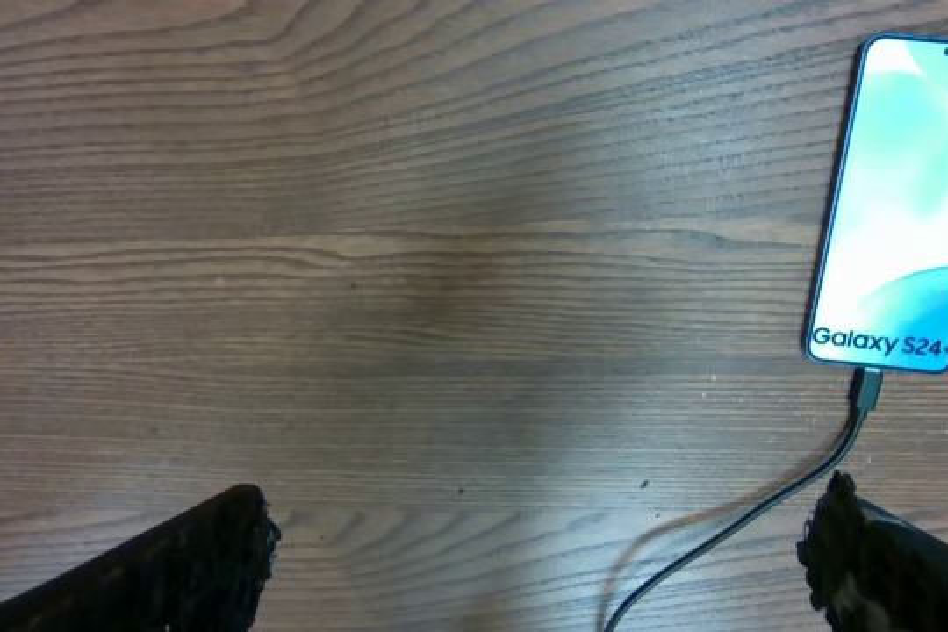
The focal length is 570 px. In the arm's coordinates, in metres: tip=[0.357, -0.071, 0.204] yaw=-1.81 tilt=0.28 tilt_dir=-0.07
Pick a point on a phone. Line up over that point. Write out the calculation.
Phone: pixel (940, 86)
Where the gripper would land: (566, 310)
Gap right in the image ~ 0.172 m
Gap up in the image ~ 0.112 m
Image right, in the arm's axes = (cos(yaw), sin(yaw)) = (cos(-1.81), sin(-1.81)) = (-0.237, -0.972)
Image up, in the arm's axes = (-sin(yaw), cos(yaw)) = (0.972, -0.237)
Move = gap right * image right + gap up * image up = 0.172 * (-0.237, -0.972) + 0.112 * (0.972, -0.237) = (0.068, -0.194) m
Goal = tip + move = (0.357, -0.071) + (0.068, -0.194) = (0.425, -0.265) m
Distance to move = sqrt(0.068**2 + (-0.194)**2) = 0.206 m
Already lined up (within 0.02 m)? 0.206 >= 0.02, so no
